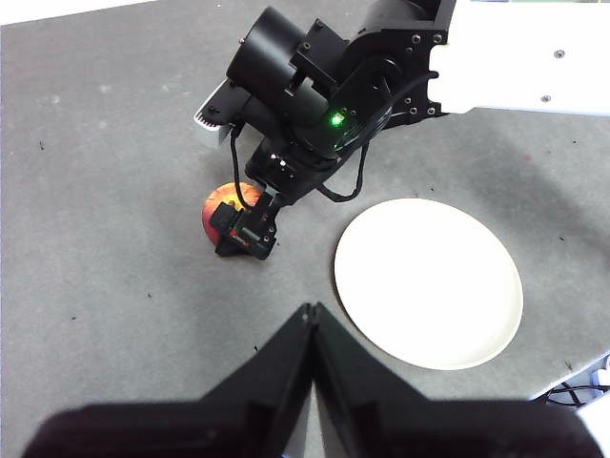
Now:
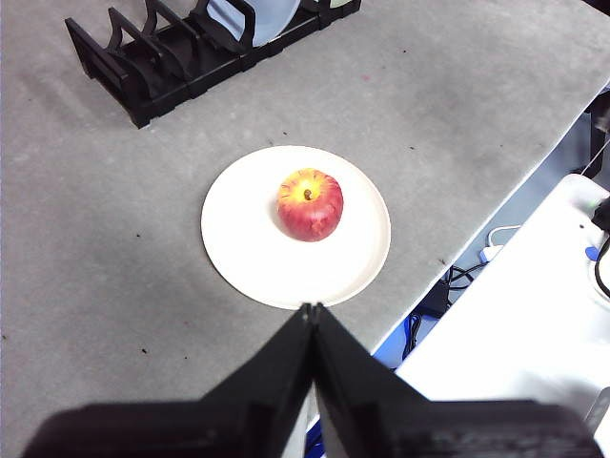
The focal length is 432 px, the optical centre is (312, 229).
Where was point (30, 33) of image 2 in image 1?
hidden
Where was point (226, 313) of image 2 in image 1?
hidden
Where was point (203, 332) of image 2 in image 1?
hidden
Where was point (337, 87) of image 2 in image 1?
[496, 159]
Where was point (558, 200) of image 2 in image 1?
out of view
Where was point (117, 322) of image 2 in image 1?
[240, 315]
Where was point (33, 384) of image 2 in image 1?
[159, 344]
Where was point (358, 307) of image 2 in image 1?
[466, 382]
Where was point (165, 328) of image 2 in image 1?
hidden
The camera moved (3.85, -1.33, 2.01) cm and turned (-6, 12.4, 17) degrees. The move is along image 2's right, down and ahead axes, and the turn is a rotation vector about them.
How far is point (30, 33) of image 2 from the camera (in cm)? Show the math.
In image 1: hidden, so can't triangulate
Depth ≈ 58.5 cm
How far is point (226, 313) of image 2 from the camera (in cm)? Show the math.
In image 1: hidden, so can't triangulate
Depth ≈ 42.8 cm
